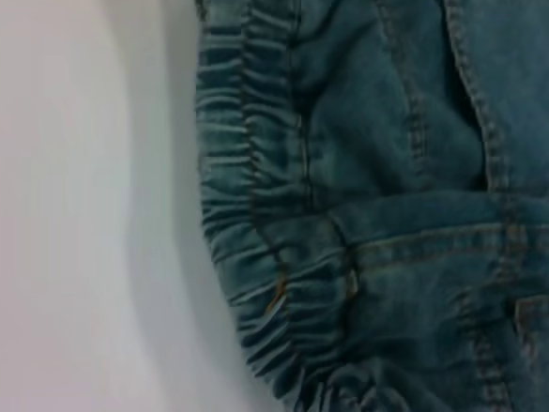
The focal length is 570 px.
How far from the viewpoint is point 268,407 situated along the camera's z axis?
205 mm

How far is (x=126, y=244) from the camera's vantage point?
0.195 metres

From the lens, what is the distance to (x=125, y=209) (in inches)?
7.75

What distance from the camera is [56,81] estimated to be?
19.5 centimetres

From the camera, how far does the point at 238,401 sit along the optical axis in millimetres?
201

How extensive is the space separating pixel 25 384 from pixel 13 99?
0.091 m

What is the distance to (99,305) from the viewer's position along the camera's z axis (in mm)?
188

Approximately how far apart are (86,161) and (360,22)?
0.130m

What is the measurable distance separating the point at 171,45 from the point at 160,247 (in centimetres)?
7.7

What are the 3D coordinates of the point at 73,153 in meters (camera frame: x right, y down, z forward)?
(-0.068, -0.018, 0.193)

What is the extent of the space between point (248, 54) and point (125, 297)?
3.95 inches

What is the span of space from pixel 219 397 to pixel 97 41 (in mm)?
132

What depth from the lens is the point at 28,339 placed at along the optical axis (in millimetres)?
177

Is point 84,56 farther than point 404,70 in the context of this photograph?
No

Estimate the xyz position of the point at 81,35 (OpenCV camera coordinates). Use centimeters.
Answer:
(-6.8, -6.0, 20.1)

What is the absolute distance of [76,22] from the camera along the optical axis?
0.201 metres

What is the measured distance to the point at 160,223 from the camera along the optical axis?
0.201 metres

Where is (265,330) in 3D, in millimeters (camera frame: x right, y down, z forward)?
(-3, 44, 203)

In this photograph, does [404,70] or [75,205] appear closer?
[75,205]

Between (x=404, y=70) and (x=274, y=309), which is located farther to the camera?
(x=404, y=70)

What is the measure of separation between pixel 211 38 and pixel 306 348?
11.9 cm
